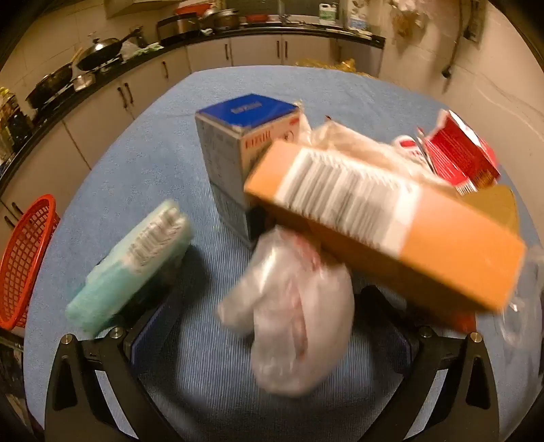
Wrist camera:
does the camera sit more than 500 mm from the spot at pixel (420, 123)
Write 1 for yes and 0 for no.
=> 0
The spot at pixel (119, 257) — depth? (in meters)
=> Around 0.067 m
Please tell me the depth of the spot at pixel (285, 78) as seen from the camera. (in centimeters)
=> Around 29.6 cm
